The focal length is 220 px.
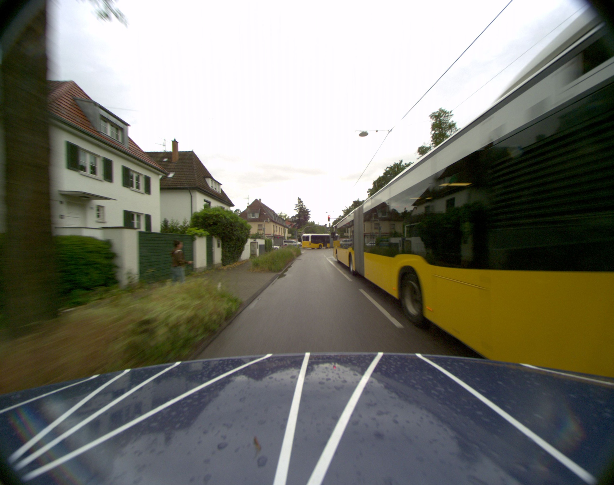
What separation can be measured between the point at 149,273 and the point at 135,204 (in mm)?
10162

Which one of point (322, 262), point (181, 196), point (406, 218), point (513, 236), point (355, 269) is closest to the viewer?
point (513, 236)

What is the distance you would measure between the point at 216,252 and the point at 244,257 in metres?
5.37

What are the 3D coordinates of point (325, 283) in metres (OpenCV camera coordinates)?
(0.66, 1.52, 8.48)

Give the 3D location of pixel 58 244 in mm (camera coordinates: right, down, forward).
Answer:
(-5884, -11, 5087)

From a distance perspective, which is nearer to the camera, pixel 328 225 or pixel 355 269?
pixel 355 269

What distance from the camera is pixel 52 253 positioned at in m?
4.72

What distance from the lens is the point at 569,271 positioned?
1471 millimetres

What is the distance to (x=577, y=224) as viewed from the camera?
4.59ft

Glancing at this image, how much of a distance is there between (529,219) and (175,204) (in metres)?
25.6

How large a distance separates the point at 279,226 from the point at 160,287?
5699 cm

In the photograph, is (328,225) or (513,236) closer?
(513,236)

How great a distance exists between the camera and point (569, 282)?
1409 millimetres

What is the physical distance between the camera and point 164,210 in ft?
72.0

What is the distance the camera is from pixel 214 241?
12.3 metres

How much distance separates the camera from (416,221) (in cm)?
788

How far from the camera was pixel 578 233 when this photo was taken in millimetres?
1400

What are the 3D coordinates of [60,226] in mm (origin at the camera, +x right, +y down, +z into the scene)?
(-11584, -861, 10069)

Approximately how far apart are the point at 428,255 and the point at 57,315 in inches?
300

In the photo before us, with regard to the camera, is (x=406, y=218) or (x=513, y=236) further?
(x=406, y=218)

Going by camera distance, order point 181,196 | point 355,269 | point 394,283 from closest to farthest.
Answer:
point 394,283 < point 355,269 < point 181,196

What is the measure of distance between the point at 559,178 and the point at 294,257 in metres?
19.5

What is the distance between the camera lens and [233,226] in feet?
42.4
